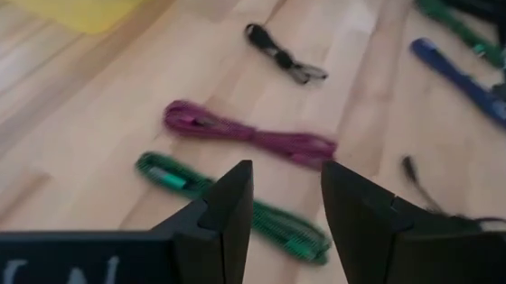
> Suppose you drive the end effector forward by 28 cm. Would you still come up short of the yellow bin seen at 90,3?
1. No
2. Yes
1
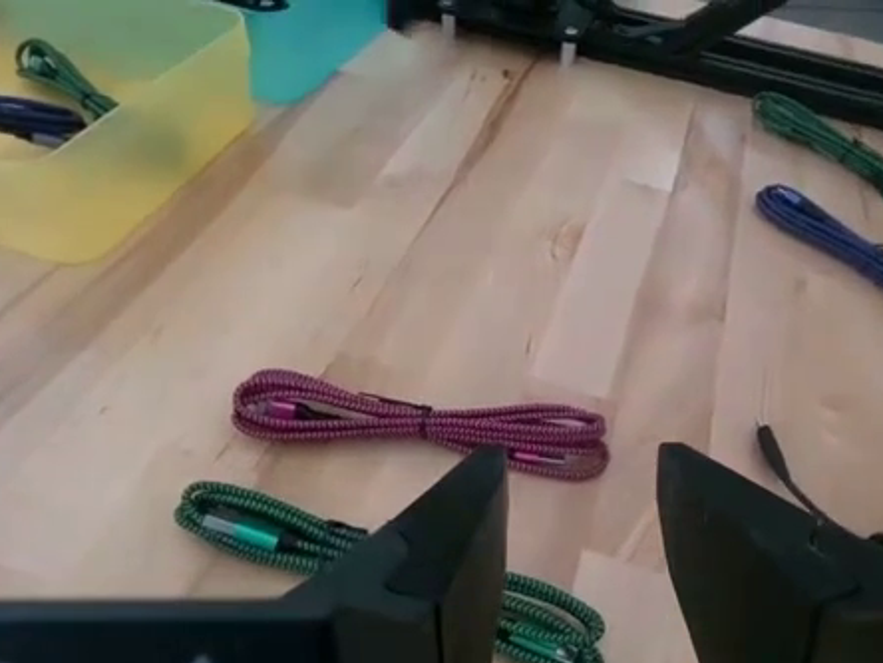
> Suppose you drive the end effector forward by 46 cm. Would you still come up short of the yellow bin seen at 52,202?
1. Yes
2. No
2
